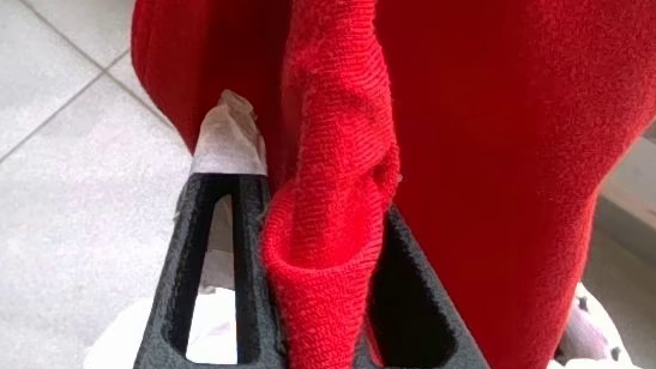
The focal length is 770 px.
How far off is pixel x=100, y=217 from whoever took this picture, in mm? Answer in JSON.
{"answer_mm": 1081}

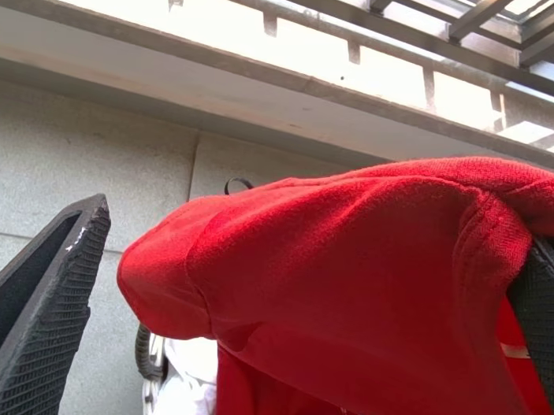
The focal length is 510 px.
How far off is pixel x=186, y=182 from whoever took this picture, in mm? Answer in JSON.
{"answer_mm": 899}

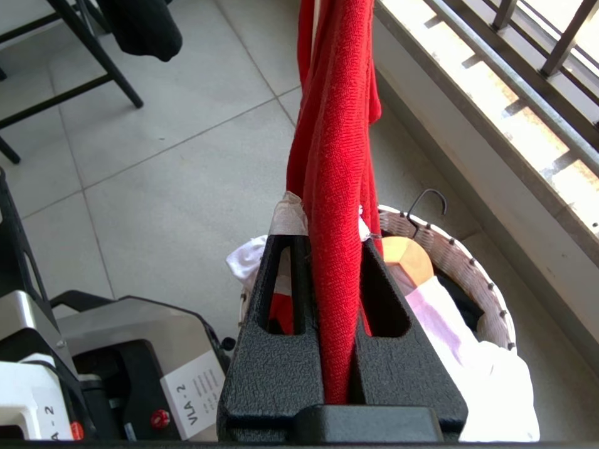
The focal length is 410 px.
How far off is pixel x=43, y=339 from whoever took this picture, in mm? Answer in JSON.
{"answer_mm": 466}

